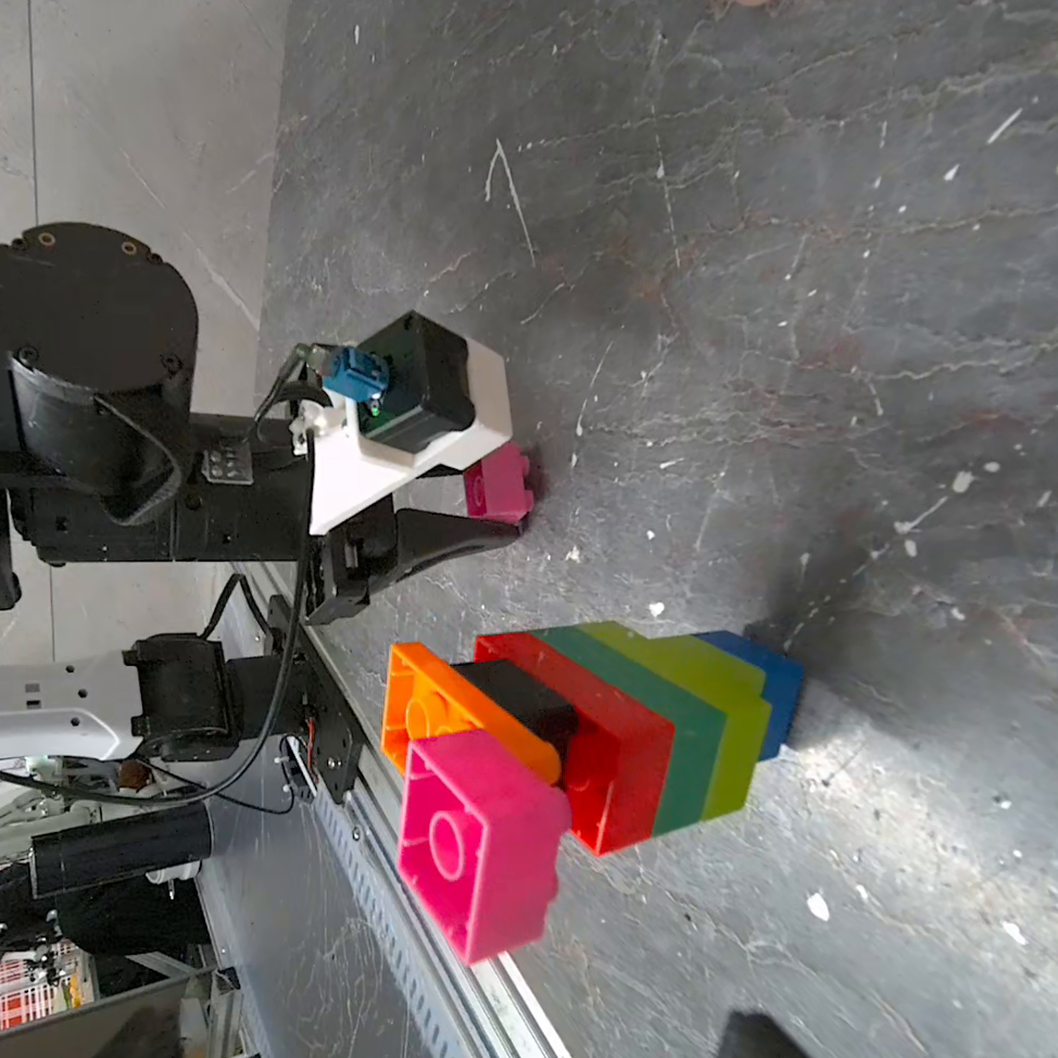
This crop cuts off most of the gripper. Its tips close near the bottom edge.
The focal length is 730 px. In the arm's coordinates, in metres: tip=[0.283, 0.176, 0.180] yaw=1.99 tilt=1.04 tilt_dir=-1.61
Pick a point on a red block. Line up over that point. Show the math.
Red block: at (617, 763)
Where the gripper would land: (1031, 809)
Offset right in the image ≈ -0.058 m
Offset up in the image ≈ 0.012 m
Image right, in the arm's axes = (cos(yaw), sin(yaw)) = (cos(1.99), sin(1.99)) = (-0.407, 0.913)
Image up, in the arm's axes = (-sin(yaw), cos(yaw)) = (-0.913, -0.407)
Move = offset right × image right + offset up × image up = -0.058 × (-0.407, 0.913) + 0.012 × (-0.913, -0.407) = (0.013, -0.058) m
Target = tip + move = (0.283, 0.176) + (0.013, -0.058) = (0.296, 0.118) m
Length of the move = √(0.013² + (-0.058)²) = 0.059 m
Lined up before moving (within 0.02 m)? 0.059 ≥ 0.02, so no
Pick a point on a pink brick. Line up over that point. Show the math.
Pink brick: at (487, 821)
Where the gripper would land: (1031, 809)
Offset right in the image ≈ -0.045 m
Offset up in the image ≈ 0.009 m
Image right, in the arm's axes = (cos(yaw), sin(yaw)) = (cos(1.99), sin(1.99)) = (-0.407, 0.913)
Image up, in the arm's axes = (-sin(yaw), cos(yaw)) = (-0.913, -0.407)
Move = offset right × image right + offset up × image up = -0.045 × (-0.407, 0.913) + 0.009 × (-0.913, -0.407) = (0.010, -0.045) m
Target = tip + move = (0.283, 0.176) + (0.010, -0.045) = (0.293, 0.131) m
Length of the move = √(0.010² + (-0.045)²) = 0.046 m
Lined up before moving (within 0.02 m)? 0.046 ≥ 0.02, so no
